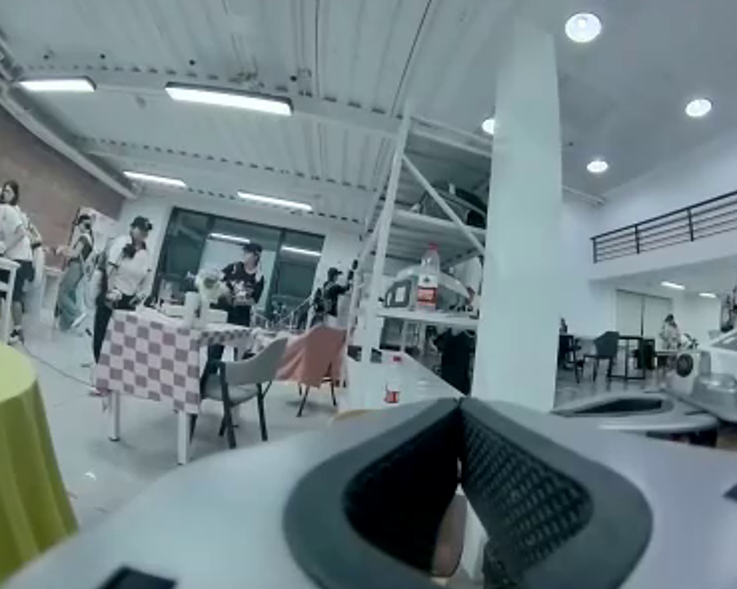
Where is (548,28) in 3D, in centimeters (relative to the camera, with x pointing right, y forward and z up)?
(93.0, 109.8, 150.6)

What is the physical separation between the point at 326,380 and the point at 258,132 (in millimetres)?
2966

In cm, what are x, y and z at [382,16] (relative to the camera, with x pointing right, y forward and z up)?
(-1.8, 156.6, 185.7)

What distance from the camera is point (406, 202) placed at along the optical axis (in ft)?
6.808

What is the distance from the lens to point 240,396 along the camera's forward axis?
1780 millimetres

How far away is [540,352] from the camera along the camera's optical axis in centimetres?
102.1

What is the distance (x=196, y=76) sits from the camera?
2.488 meters

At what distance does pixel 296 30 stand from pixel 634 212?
7.889 m

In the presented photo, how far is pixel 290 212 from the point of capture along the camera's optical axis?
16.278 feet

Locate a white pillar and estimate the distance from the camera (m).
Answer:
(522, 226), 1.060 m

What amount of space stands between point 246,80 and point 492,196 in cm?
219.1

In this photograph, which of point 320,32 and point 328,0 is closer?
point 328,0

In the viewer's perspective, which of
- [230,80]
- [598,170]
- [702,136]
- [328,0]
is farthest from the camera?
[598,170]

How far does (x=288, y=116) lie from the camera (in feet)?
9.900

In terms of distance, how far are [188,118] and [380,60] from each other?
8.786ft

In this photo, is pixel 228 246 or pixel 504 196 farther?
pixel 228 246

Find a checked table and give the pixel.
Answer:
(166, 356)

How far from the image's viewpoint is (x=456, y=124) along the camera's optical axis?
255.0cm

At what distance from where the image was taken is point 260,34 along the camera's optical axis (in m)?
1.902
